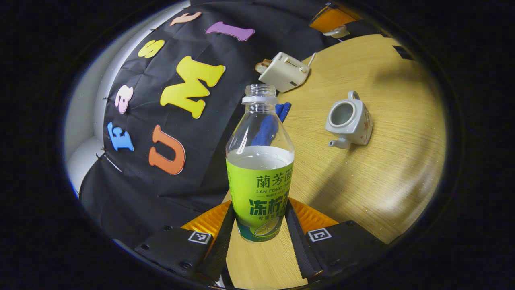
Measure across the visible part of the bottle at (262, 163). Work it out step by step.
Physical size ≈ 5.3 cm
Endpoints: (226, 163), (293, 163)
Size in pixels = 293 − 226 = 67 px
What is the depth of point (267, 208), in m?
0.10
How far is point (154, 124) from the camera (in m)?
0.55
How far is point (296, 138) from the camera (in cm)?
32.9
